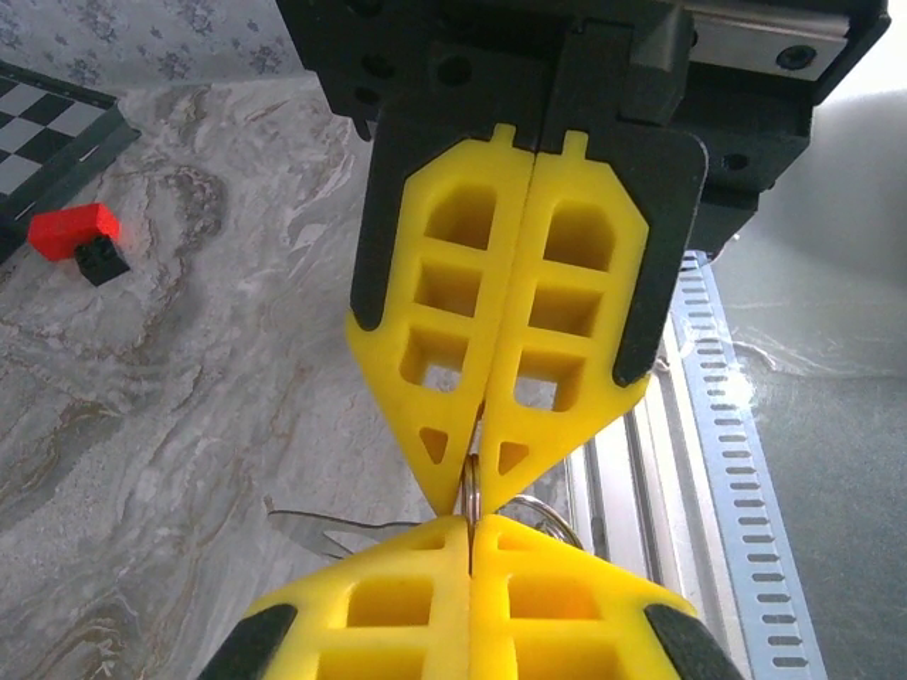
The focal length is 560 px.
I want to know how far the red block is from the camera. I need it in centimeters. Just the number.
46.7
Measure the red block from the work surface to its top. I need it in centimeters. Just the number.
3.0
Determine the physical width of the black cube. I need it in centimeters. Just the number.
3.2
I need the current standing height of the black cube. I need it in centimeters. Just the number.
2.0
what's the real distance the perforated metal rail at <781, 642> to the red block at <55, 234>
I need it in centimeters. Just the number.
60.7
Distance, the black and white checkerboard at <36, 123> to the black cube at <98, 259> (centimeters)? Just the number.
18.2
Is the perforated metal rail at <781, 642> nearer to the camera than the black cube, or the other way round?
perforated metal rail
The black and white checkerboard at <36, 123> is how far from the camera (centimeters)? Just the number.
52.5
